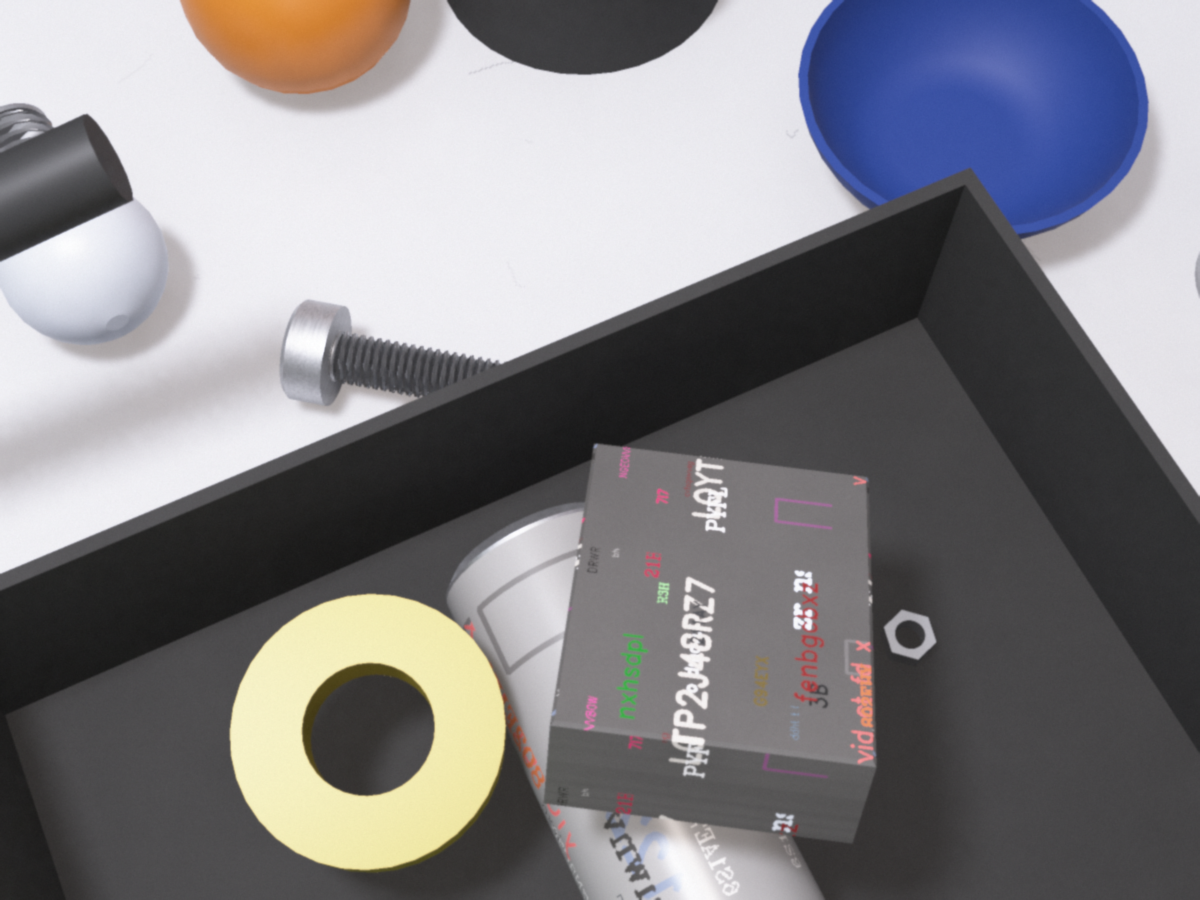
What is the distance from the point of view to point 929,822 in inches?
16.87

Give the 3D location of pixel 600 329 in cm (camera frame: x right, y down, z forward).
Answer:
(0.0, -3.1, 41.0)

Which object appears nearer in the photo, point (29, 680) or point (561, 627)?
point (561, 627)

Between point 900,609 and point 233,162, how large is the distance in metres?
0.258

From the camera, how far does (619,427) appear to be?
0.463 metres

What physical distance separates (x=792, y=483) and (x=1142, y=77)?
8.13 inches

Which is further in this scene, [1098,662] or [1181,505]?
[1098,662]

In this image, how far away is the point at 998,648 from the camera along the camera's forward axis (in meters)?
0.449

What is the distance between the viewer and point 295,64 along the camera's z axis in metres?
0.494

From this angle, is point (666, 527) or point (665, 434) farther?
point (665, 434)

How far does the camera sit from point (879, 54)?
527 millimetres

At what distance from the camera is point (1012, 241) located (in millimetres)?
422

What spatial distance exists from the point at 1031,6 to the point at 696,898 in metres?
0.314

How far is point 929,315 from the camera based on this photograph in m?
0.485

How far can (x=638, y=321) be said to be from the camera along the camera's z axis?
411 millimetres

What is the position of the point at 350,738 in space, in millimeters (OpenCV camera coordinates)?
(-69, 79, 438)

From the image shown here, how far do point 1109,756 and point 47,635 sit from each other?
28.5cm
